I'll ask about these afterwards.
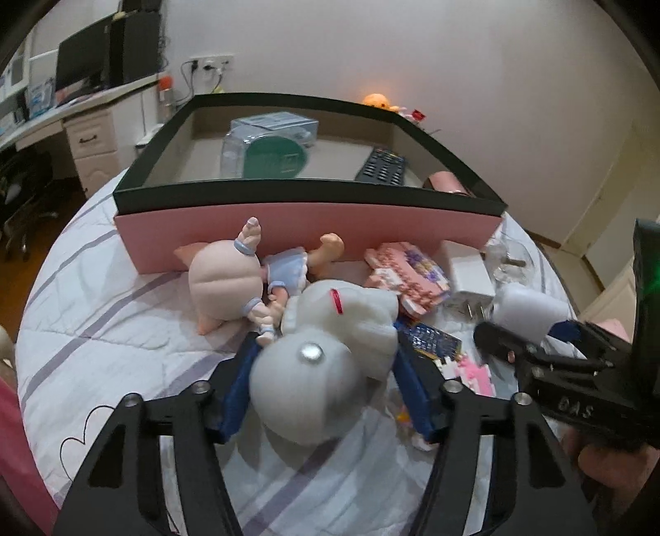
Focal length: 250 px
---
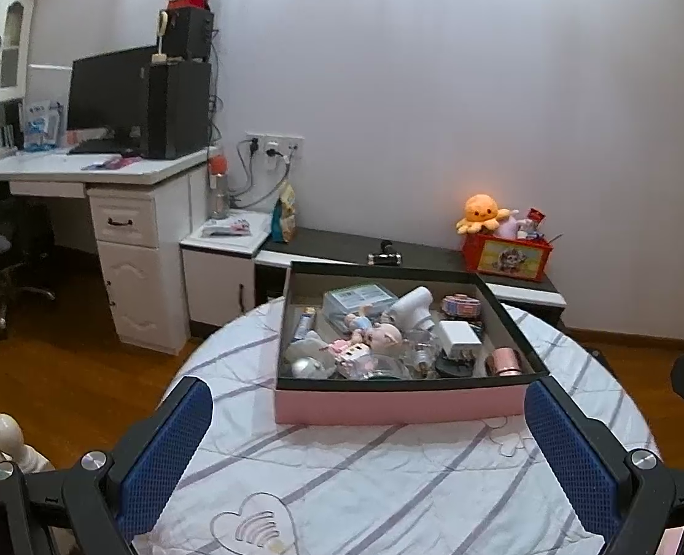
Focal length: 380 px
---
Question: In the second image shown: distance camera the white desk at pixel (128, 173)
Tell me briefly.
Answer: Roughly 1.065 m from the viewpoint.

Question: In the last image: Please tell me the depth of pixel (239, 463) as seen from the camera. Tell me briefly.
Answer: The depth is 0.290 m.

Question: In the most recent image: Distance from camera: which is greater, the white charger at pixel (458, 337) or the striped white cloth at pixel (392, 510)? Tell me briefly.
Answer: I think the white charger.

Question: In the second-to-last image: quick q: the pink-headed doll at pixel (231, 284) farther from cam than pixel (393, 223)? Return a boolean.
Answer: False

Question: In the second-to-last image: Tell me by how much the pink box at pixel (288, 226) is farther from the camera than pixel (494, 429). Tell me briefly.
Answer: Around 0.076 m, I think.

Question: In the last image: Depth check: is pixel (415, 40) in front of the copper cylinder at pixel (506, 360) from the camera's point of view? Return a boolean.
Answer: False

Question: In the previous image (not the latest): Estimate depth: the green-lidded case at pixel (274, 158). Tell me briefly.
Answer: Approximately 0.175 m.

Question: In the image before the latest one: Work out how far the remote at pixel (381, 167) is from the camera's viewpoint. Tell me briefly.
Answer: It's about 0.240 m away.

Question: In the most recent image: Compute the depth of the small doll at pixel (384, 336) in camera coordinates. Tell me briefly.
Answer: I'd say 0.404 m.

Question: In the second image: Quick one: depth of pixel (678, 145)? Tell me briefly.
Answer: It's 1.204 m away.

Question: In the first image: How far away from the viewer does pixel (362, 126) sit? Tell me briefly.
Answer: Around 0.313 m.

